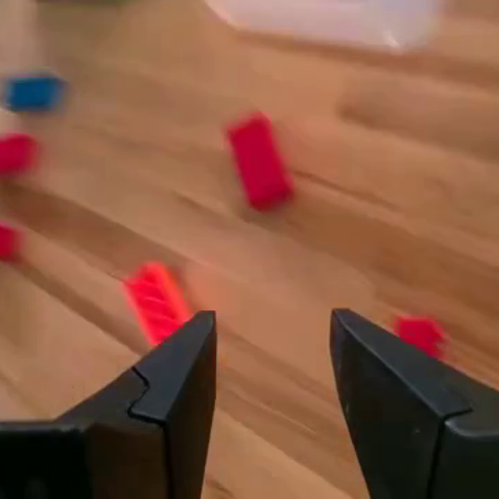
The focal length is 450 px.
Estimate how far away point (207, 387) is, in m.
0.09
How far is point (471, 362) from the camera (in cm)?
26.0
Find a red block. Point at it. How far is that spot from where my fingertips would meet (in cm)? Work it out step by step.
Where the fingertips would meet: pixel (280, 328), depth ≈ 10.9 cm
Red block: pixel (257, 154), depth ≈ 32.4 cm
Ahead = object depth - fingertip depth = 32.4 - 10.9 = 21.5 cm
Right of the fingertips ≈ 0.4 cm
Down from the fingertips ≈ -8.8 cm
Straight-line distance = sqrt(ahead^2 + right^2 + down^2) = sqrt(21.5^2 + 0.4^2 + (-8.8)^2) = 23.2 cm
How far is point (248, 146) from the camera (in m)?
0.33
